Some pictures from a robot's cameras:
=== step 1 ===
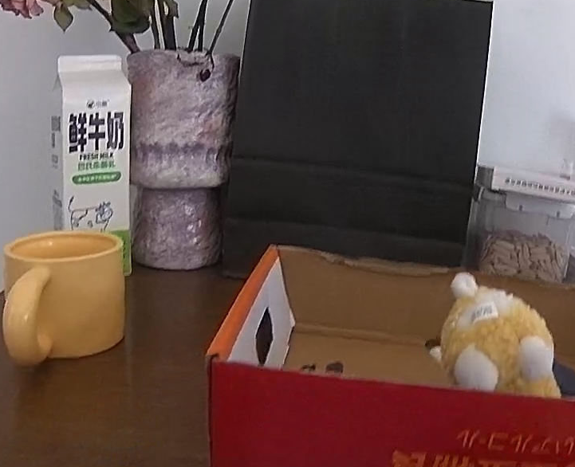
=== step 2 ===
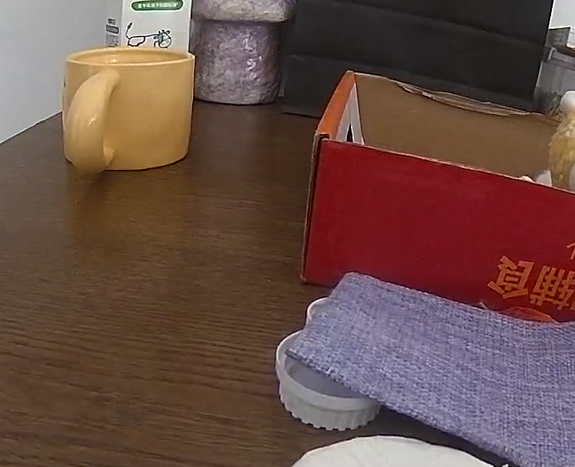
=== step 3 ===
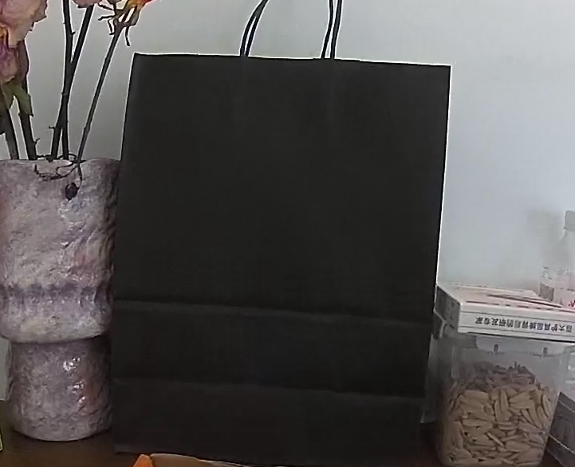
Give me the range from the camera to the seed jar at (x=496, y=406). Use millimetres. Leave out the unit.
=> 444
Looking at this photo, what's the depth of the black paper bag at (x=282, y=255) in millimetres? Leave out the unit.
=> 453
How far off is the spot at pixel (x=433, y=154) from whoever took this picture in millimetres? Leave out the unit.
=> 439
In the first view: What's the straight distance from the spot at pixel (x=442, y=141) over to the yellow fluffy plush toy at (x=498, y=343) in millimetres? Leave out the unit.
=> 379
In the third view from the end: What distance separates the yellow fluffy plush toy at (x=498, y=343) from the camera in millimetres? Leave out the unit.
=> 249
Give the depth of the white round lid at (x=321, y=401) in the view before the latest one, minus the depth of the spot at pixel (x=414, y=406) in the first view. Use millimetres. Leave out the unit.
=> -68
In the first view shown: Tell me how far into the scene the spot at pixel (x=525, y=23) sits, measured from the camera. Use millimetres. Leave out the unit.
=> 668
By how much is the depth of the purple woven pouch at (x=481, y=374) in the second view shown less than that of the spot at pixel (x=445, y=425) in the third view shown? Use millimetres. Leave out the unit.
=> 248
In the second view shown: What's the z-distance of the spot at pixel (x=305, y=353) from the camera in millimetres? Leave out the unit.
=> 183
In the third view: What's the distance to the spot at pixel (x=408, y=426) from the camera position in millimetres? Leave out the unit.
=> 452
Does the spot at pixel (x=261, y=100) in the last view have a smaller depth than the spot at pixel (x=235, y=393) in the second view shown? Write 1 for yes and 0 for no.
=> 0
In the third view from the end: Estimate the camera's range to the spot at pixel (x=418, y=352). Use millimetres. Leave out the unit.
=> 463
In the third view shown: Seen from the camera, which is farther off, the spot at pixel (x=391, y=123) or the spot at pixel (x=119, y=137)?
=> spot at pixel (x=119, y=137)
